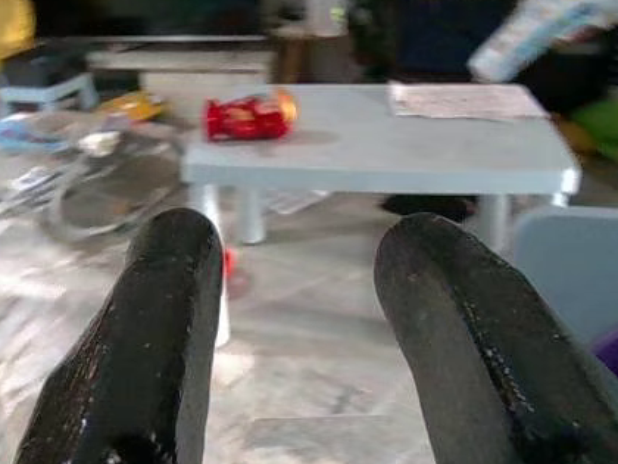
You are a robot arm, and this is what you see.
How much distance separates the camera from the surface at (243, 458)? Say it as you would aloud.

One hundred nine centimetres

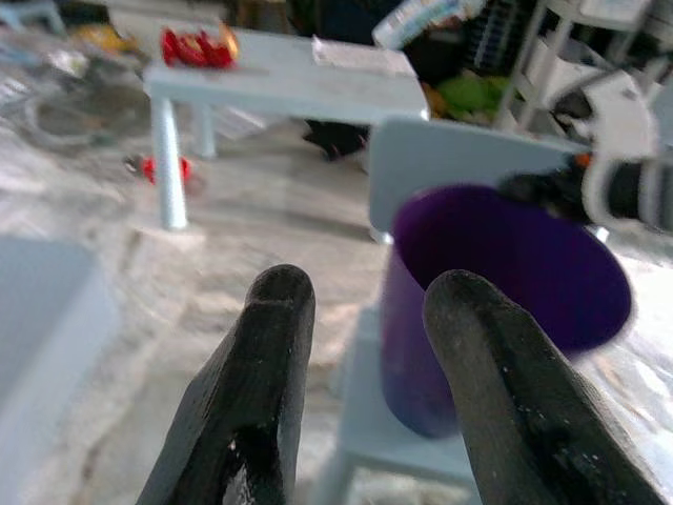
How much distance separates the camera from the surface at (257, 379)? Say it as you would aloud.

Six centimetres

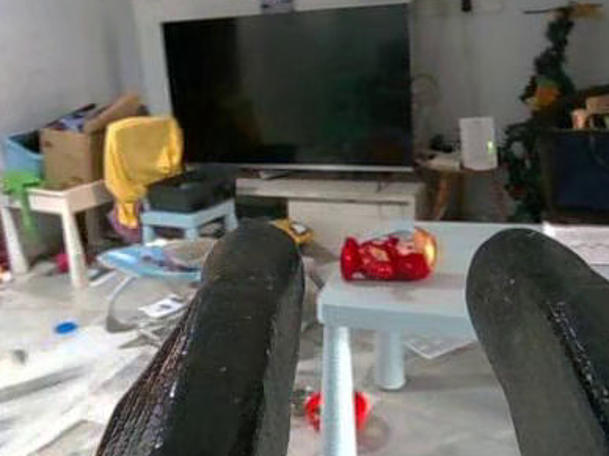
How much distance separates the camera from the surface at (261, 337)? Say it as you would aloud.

Seven centimetres

